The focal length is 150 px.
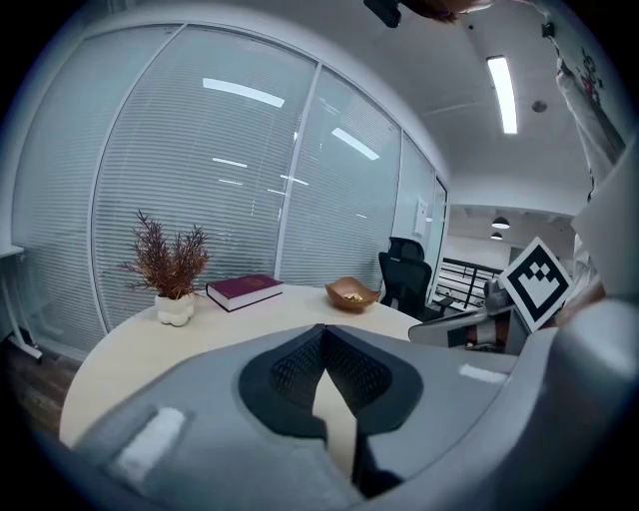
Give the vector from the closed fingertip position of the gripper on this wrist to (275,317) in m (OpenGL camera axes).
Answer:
(-0.157, -0.155, -0.344)

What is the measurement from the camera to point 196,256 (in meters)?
0.322

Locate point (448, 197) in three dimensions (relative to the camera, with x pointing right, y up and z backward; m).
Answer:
(2.572, 1.142, -2.404)

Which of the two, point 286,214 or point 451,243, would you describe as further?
point 451,243

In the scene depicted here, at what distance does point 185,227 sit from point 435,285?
3750mm

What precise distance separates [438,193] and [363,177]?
2068 millimetres

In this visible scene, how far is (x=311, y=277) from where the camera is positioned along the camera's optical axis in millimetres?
1003

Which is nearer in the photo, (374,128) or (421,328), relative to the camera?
(421,328)

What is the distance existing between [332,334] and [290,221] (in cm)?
82.5

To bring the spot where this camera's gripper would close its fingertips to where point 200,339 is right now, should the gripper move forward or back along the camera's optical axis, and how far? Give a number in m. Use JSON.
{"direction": "forward", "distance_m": 0.163}

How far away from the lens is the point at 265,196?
0.763m

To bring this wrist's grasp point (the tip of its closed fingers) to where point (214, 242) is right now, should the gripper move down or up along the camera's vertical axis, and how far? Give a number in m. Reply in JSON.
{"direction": "up", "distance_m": 0.111}

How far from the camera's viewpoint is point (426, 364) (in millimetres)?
52

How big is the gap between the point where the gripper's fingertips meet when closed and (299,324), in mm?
378

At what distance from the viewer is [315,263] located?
1003 millimetres

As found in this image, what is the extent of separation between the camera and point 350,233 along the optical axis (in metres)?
1.128

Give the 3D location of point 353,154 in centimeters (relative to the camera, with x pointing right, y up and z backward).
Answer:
(24.8, 75.5, -101.0)

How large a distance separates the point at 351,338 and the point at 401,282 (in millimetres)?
1192

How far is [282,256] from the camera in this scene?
870mm

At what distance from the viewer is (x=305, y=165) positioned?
83.6 cm

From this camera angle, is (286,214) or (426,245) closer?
(286,214)

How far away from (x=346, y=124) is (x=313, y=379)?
4.511 feet

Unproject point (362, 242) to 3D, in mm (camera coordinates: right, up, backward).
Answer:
(344, 95, -1216)

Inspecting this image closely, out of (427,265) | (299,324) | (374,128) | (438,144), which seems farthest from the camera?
(438,144)

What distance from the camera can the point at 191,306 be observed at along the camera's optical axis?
334 millimetres

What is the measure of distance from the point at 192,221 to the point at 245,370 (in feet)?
2.698

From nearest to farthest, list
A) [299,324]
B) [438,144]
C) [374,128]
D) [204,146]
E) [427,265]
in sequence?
[299,324], [204,146], [427,265], [374,128], [438,144]
